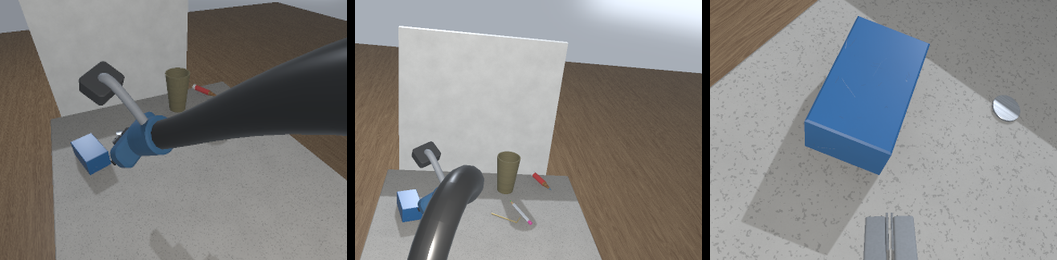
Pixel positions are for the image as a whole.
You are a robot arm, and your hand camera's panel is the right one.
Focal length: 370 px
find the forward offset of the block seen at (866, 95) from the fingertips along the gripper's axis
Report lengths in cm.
9.7
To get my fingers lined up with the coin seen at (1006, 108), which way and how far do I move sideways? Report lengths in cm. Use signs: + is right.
8.7
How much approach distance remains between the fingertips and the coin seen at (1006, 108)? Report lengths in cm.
14.5
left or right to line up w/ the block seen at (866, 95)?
left
